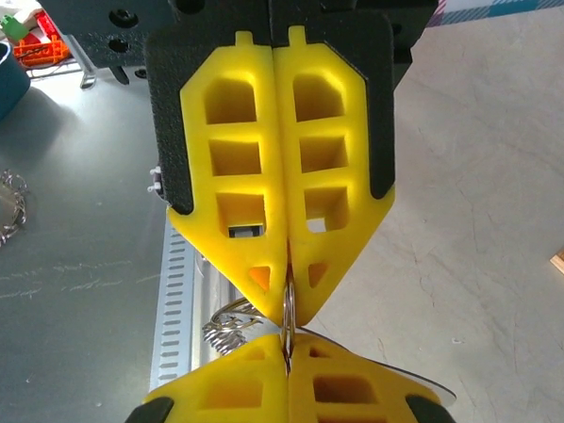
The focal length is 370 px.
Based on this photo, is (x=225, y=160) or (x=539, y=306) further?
(x=539, y=306)

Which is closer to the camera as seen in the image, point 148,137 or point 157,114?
point 157,114

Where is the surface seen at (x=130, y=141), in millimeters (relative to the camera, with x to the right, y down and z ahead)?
(-228, -105, 558)

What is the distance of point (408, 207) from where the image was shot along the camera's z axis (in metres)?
0.441

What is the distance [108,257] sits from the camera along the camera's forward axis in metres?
0.447

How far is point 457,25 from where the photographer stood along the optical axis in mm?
631

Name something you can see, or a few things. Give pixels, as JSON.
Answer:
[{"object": "flat key blade", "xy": [410, 372]}]

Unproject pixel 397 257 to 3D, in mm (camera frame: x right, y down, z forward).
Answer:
(127, 51, 407)

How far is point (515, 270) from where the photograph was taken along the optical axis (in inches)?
15.07

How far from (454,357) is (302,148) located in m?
0.342

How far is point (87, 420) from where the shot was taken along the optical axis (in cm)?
34.8

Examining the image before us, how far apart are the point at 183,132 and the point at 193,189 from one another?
0.47 inches

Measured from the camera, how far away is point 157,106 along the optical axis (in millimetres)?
75

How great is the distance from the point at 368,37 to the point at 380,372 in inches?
2.66

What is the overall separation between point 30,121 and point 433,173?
63.3cm

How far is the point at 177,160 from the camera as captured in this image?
7.7cm

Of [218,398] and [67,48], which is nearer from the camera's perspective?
[218,398]

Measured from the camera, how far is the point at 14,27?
2.375ft
